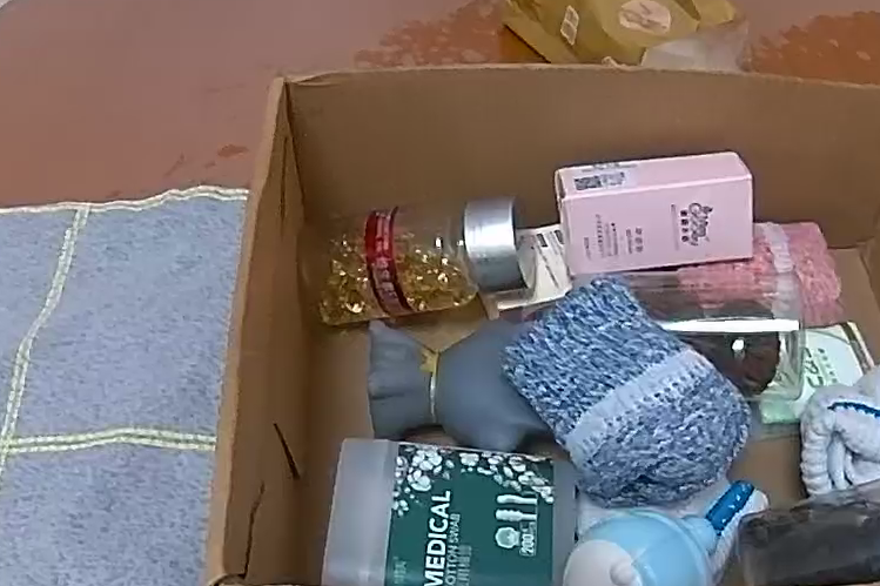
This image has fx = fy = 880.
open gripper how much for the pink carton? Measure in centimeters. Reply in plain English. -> That'd be about 4.2 centimetres.
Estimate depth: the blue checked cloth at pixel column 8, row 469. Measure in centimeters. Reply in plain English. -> It's about 32.6 centimetres away.
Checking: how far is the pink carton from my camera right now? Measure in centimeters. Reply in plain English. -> It's roughly 31.7 centimetres from the lens.
